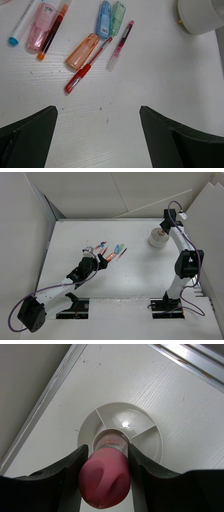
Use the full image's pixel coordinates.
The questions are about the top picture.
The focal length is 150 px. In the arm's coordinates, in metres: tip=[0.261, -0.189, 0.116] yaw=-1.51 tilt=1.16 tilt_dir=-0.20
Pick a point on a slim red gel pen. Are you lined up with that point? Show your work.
Slim red gel pen: at (85, 72)
Where the gripper would land if lowered vertically: (66, 114)
Gap right in the picture ≈ 0.028 m
Gap up in the picture ≈ 0.073 m
Picture right, in the arm's axes = (cos(yaw), sin(yaw)) = (cos(-1.51), sin(-1.51)) = (0.061, -0.998)
Picture up, in the arm's axes = (-sin(yaw), cos(yaw)) = (0.998, 0.061)
Move = gap right × picture right + gap up × picture up = 0.028 × (0.061, -0.998) + 0.073 × (0.998, 0.061) = (0.075, -0.023) m
Target = tip + move = (0.261, -0.189) + (0.075, -0.023) = (0.336, -0.212) m
Distance to move = √(0.075² + (-0.023)²) = 0.078 m
Lined up (within 0.02 m)? 0.078 ≥ 0.02, so no
